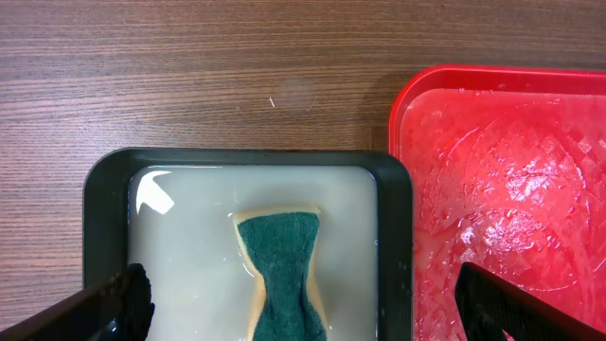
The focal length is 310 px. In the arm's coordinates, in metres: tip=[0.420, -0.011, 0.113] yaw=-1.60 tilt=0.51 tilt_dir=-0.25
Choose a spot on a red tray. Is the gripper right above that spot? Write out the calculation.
Red tray: at (497, 128)
Where the gripper would land: (283, 233)
Gap right in the image ≈ 0.168 m
Gap up in the image ≈ 0.074 m
Image right, in the arm's axes = (cos(yaw), sin(yaw)) = (cos(-1.60), sin(-1.60)) = (-0.029, -1.000)
Image up, in the arm's axes = (-sin(yaw), cos(yaw)) = (1.000, -0.029)
Move = gap right * image right + gap up * image up = 0.168 * (-0.029, -1.000) + 0.074 * (1.000, -0.029) = (0.069, -0.170) m
Goal = tip + move = (0.420, -0.011) + (0.069, -0.170) = (0.489, -0.181) m
Length of the move = sqrt(0.069^2 + (-0.170)^2) = 0.183 m
Lined up (within 0.02 m)? 0.183 >= 0.02, so no
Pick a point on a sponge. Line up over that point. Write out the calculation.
Sponge: at (276, 230)
Where the gripper would land: (283, 233)
Gap right in the image ≈ -0.004 m
Gap up in the image ≈ 0.001 m
Image right, in the arm's axes = (cos(yaw), sin(yaw)) = (cos(-1.60), sin(-1.60)) = (-0.029, -1.000)
Image up, in the arm's axes = (-sin(yaw), cos(yaw)) = (1.000, -0.029)
Move = gap right * image right + gap up * image up = -0.004 * (-0.029, -1.000) + 0.001 * (1.000, -0.029) = (0.001, 0.004) m
Goal = tip + move = (0.420, -0.011) + (0.001, 0.004) = (0.421, -0.007) m
Length of the move = sqrt(0.001^2 + 0.004^2) = 0.004 m
Lined up before the move (within 0.02 m)? 0.004 < 0.02, so yes
